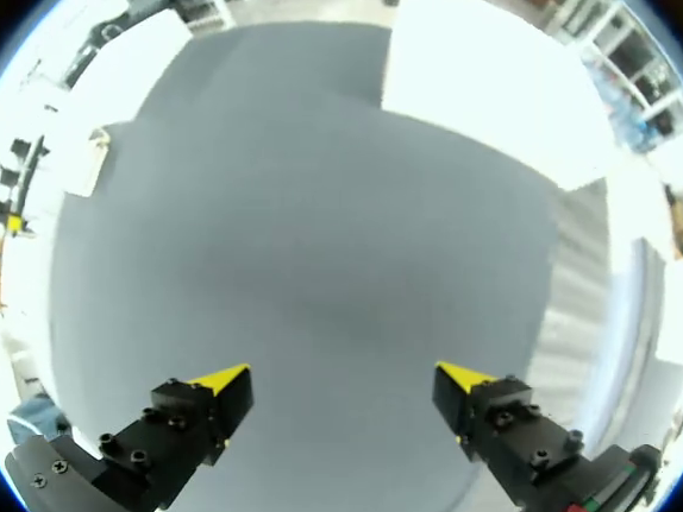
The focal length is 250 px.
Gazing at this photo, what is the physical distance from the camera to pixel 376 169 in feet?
1.117

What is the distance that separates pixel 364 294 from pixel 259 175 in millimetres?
227

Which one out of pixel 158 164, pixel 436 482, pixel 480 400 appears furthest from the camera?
pixel 158 164

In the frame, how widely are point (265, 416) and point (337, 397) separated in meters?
0.113

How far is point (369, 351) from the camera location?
310mm

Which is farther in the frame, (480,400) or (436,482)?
(436,482)

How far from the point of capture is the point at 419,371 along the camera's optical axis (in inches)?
11.91

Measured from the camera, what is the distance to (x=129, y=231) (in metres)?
0.351

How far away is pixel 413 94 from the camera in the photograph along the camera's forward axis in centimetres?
30.7

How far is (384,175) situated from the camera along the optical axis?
33.9cm

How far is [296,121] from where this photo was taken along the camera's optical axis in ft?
1.170

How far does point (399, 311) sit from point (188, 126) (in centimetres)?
48.8

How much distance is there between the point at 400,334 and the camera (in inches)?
12.24

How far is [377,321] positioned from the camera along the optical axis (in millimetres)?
314

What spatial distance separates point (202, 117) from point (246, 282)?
0.329m

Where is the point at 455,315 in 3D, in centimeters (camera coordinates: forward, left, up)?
(31.0, -15.4, -7.8)

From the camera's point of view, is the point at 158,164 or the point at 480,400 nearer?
the point at 480,400

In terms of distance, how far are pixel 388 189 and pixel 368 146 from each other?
7.4cm

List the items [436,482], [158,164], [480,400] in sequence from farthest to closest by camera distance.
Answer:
[158,164]
[436,482]
[480,400]

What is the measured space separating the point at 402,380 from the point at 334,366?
0.094 m

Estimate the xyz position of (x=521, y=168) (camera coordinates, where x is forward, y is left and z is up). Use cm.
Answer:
(33.5, -30.7, 15.8)

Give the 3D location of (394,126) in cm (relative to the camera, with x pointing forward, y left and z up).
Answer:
(34.9, -8.1, 20.1)

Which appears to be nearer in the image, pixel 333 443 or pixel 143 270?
pixel 333 443
